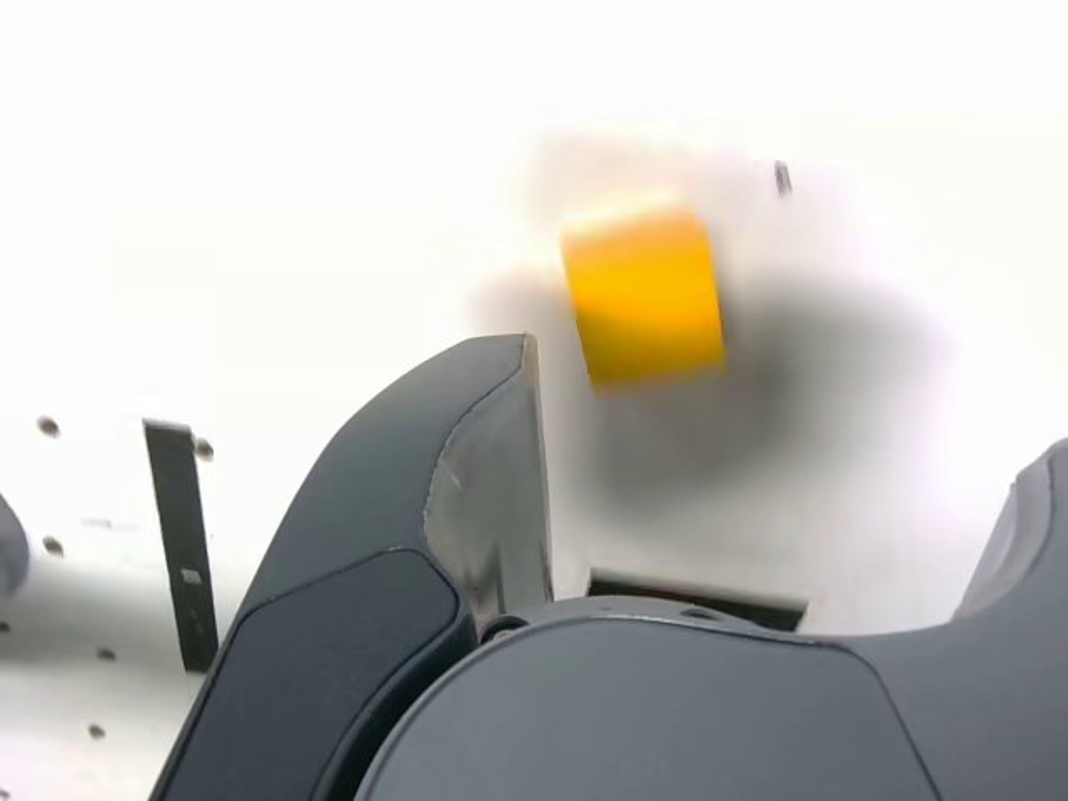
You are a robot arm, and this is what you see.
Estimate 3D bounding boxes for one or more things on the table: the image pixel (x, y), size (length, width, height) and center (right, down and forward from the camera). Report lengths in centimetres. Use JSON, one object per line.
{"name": "yellow cube", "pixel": [643, 289], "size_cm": [4.1, 4.0, 3.9], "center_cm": [3.3, -3.4, 20.3]}

